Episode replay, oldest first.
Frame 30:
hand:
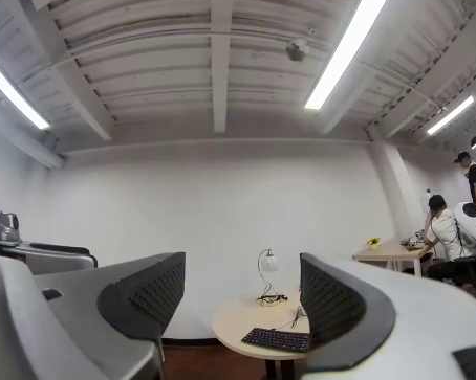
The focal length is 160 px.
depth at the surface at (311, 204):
2.11 m
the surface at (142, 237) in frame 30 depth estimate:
1.73 m
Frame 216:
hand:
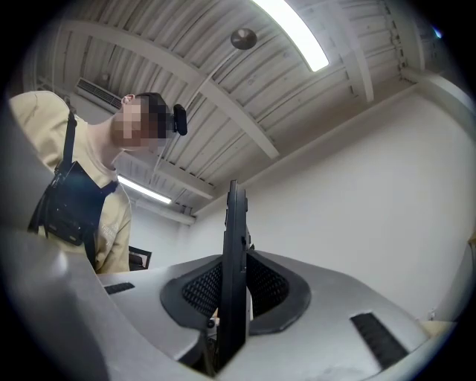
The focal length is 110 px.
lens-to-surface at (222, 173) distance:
2.35 m
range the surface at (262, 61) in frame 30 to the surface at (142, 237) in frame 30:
2.49 m
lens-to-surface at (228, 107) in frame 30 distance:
2.06 m
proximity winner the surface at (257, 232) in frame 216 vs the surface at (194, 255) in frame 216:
the surface at (257, 232) in frame 216
